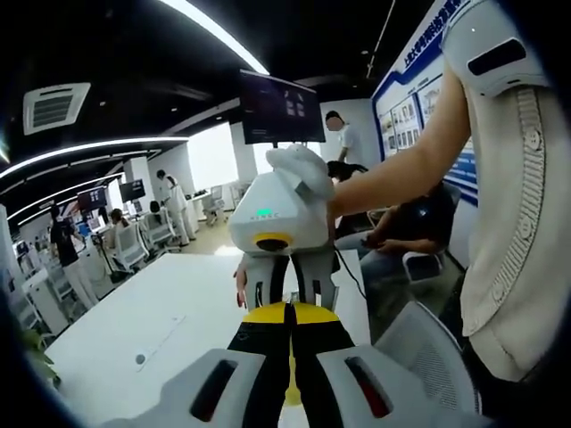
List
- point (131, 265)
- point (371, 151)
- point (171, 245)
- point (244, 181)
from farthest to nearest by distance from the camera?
point (244, 181) > point (371, 151) > point (171, 245) > point (131, 265)

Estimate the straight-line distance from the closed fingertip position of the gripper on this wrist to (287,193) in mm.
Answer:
64

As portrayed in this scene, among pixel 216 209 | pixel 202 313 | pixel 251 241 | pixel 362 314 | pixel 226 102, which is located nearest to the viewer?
pixel 251 241

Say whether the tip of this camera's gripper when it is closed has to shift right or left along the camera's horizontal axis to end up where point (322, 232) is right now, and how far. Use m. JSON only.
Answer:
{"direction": "right", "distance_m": 0.027}

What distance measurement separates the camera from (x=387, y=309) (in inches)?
42.97

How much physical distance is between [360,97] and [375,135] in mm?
1018

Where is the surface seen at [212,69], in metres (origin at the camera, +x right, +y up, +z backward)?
(-1.251, 2.351, -2.224)

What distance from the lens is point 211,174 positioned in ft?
16.894

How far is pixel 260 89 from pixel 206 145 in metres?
5.099

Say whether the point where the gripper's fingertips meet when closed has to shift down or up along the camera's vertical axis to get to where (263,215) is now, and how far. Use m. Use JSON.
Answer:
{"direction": "up", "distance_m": 0.050}

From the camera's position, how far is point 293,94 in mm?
876

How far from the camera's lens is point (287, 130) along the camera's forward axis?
868 mm

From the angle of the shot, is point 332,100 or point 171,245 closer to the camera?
point 171,245

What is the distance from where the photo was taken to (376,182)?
240mm

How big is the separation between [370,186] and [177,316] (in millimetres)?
691

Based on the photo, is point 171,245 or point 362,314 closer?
point 362,314

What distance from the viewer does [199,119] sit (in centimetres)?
389.5

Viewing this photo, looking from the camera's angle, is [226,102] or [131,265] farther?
[226,102]

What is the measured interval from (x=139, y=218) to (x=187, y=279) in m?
2.888

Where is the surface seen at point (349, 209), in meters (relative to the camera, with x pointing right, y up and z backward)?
(0.081, 0.007, -0.248)

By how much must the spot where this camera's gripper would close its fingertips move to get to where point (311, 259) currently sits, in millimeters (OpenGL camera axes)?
(23, 9, -45)

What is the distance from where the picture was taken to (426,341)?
0.195 metres

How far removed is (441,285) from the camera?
1.021 m

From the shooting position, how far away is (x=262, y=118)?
0.749 meters

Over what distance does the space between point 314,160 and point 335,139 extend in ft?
15.288

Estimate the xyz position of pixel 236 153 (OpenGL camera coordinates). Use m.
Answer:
(-1.449, 1.659, -4.888)

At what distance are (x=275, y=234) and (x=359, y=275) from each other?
1.947ft
